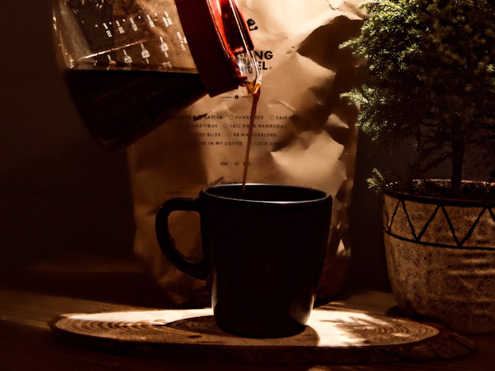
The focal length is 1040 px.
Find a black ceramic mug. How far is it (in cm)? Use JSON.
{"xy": [256, 253], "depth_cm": 66.0}
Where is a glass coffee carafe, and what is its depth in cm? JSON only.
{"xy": [152, 47], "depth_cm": 67.3}
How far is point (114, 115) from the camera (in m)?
0.666
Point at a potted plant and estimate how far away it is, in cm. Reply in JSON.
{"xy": [467, 75], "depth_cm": 70.6}
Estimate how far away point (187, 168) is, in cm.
77.9
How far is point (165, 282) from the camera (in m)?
0.778
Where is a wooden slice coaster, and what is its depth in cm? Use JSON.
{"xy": [303, 347], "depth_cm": 64.6}
